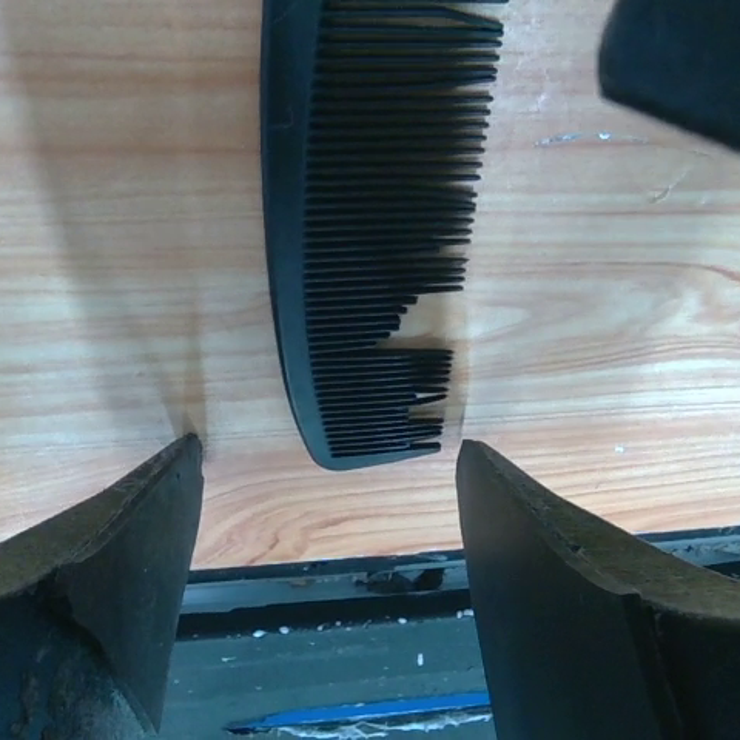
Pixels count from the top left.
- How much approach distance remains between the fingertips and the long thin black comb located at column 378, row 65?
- 1.7 cm
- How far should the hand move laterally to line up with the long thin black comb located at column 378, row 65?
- 0.8 cm to the right
